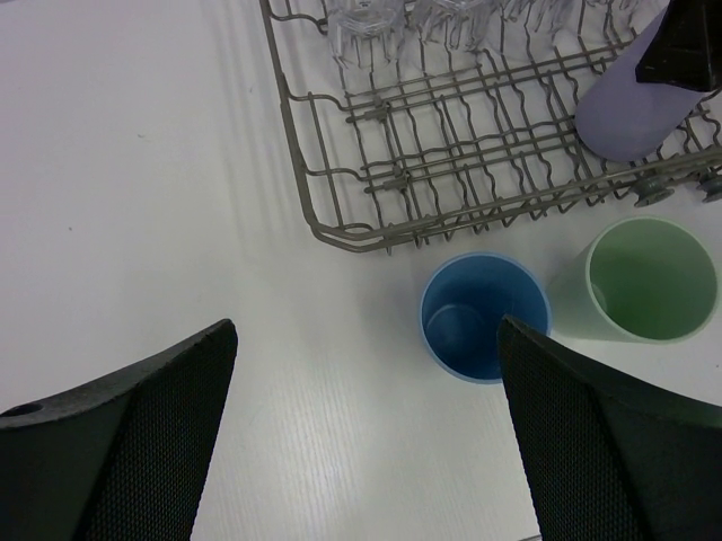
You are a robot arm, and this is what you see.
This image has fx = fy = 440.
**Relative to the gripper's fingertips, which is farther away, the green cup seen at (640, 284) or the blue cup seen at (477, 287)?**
The green cup

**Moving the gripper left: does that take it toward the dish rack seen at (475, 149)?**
No

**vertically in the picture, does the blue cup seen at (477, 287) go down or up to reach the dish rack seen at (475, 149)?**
Up

